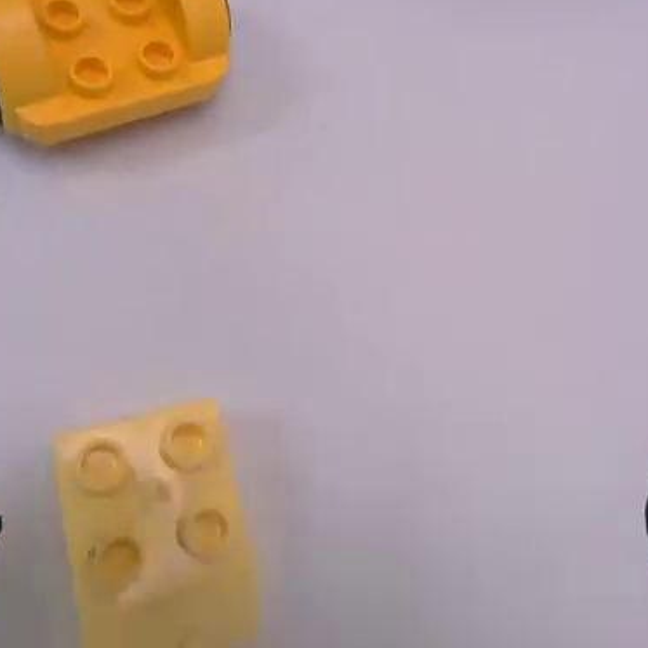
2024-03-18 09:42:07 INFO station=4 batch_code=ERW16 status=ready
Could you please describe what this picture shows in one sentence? Two yellowish toy building bricks with round studs, one a deeper orange-yellow and one paler, lie on a plain, pale greyish-lilac surface, each partly cut off by the edge of the photo.
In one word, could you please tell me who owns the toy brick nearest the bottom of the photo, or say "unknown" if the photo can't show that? Unknown
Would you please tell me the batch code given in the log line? ERW16
my fingertips and the brick seen at (165, 593): how far apart? 4.8 centimetres
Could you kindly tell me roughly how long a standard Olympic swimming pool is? 50 metres
